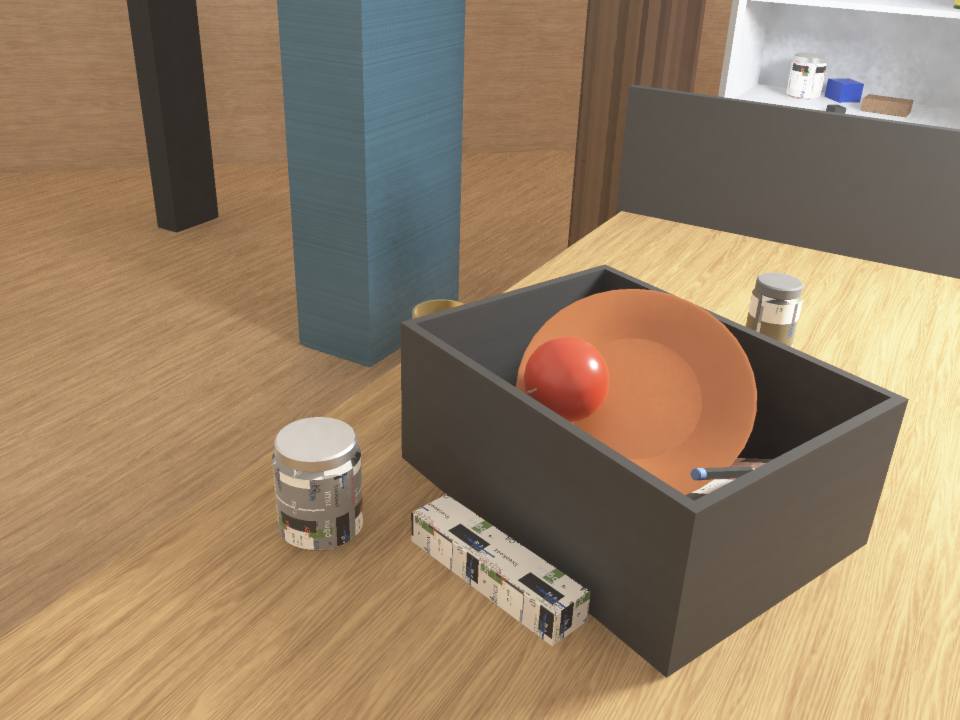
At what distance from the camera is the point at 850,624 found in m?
0.822

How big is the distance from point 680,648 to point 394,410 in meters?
0.494

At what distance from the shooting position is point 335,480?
85.0 cm

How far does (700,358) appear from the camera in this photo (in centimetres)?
92.6

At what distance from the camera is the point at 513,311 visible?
103.9cm

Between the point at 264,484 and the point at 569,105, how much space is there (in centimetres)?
387.3

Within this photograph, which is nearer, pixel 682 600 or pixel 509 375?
pixel 682 600

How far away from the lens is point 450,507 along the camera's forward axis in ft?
2.942

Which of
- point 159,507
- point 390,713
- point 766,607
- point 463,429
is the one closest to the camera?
point 390,713

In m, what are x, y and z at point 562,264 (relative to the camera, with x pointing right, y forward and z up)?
(0.143, 1.578, 0.165)

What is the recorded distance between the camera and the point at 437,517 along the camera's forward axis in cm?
88.2

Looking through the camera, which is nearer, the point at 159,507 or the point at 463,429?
the point at 463,429

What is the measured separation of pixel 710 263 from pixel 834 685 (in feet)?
3.157

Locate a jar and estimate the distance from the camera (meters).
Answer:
(318, 483), 0.844 meters

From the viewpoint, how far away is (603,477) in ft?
2.480

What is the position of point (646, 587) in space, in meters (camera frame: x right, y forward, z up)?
(0.137, 0.749, -0.187)

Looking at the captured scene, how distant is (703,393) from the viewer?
2.990 feet

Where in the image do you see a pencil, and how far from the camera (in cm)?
(719, 473), 81.1 cm

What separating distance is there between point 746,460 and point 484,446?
26.2cm
